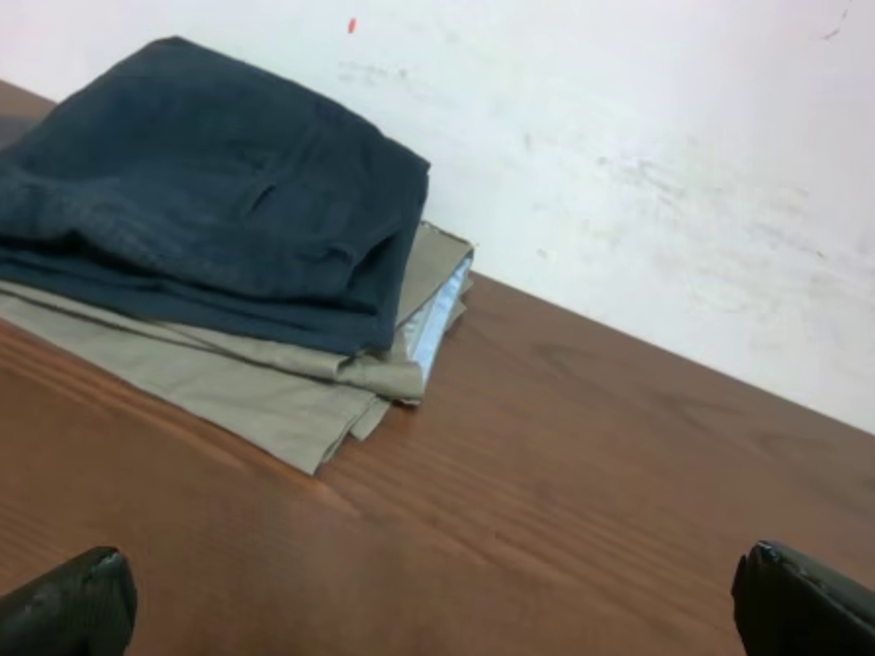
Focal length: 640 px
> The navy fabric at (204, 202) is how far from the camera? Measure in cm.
That's 41.0cm.
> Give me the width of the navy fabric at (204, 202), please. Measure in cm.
The navy fabric at (204, 202): about 25.1cm.
